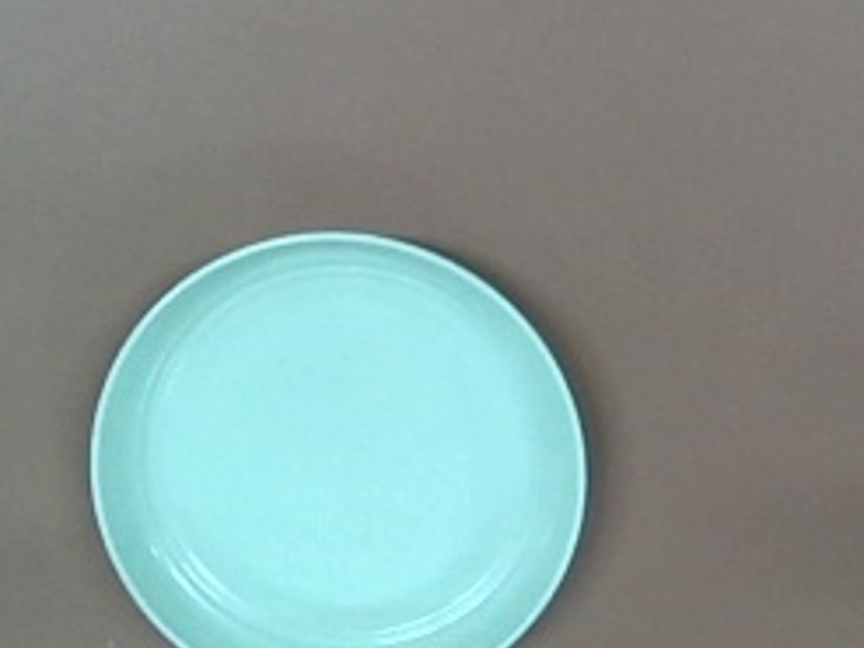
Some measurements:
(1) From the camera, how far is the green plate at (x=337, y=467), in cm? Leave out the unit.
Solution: 56.4
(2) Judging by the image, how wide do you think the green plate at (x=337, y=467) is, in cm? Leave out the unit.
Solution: 19.9
